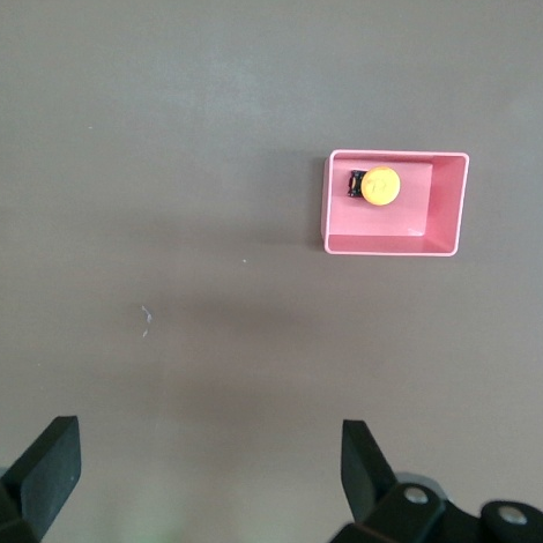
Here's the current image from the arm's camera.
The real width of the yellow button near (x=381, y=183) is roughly 3.7 cm.
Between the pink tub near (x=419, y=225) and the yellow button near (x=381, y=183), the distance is 12.3 cm.
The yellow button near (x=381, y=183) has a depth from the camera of 45.3 cm.
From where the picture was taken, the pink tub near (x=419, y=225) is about 54.4 cm away.
